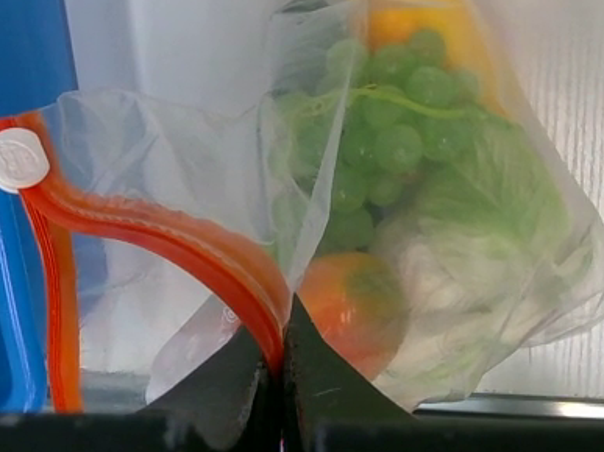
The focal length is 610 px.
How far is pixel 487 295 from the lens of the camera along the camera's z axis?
1.062 feet

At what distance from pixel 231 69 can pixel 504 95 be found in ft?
0.518

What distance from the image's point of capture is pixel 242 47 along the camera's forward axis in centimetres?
35.8

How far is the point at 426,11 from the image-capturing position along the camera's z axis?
0.328m

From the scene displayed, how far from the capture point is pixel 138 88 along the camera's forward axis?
371 millimetres

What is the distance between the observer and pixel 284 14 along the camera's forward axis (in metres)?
0.342

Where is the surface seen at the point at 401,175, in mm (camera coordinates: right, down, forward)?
(53, -28, 322)

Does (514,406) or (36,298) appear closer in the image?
(36,298)

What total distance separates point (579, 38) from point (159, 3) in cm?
24.0

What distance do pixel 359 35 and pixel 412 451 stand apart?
31.9 centimetres

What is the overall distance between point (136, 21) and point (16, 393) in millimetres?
228

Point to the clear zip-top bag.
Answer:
(459, 240)

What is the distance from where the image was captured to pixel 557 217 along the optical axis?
0.327 meters

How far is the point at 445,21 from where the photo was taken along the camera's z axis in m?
0.328

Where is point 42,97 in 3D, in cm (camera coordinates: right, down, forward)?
(-14.3, -7.1, 32.1)

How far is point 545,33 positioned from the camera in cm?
32.7
